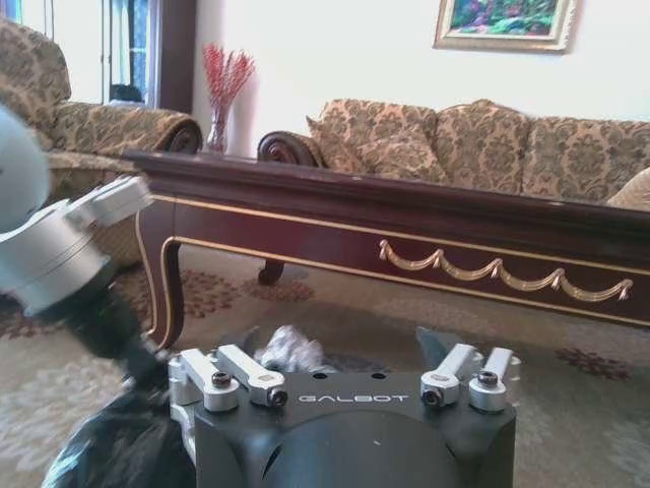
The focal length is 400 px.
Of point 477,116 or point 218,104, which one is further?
point 218,104

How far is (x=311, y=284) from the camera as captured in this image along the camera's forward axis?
1.76 m

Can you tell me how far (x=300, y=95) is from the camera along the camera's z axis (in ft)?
9.58

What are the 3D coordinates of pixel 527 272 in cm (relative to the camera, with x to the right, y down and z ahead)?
(39.3, 5.0, 75.0)

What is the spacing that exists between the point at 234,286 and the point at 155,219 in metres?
0.69

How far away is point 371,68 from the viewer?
108.17 inches

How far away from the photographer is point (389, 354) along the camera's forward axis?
117.9 cm

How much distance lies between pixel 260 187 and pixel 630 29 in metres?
2.67

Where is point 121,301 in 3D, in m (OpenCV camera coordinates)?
(-0.165, 0.046, 0.329)

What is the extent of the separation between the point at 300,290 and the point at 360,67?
184.4 cm

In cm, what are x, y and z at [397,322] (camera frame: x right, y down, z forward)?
(27.9, 27.5, 143.6)

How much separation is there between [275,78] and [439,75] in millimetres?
1172

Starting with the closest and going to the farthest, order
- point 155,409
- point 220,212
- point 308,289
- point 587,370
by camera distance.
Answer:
1. point 155,409
2. point 220,212
3. point 587,370
4. point 308,289

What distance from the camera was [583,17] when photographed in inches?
92.73

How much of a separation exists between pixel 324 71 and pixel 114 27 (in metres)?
1.57

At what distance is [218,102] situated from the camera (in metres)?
2.90

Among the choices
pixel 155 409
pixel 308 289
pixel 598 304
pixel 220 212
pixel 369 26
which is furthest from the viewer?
pixel 369 26

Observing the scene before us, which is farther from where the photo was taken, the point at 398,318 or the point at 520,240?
the point at 398,318

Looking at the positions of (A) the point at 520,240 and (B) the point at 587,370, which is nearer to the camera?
(A) the point at 520,240

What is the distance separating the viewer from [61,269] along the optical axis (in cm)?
28.3

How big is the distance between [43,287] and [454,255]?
26.83 inches

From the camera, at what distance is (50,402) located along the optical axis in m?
0.79

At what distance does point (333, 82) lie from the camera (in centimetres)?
283.7
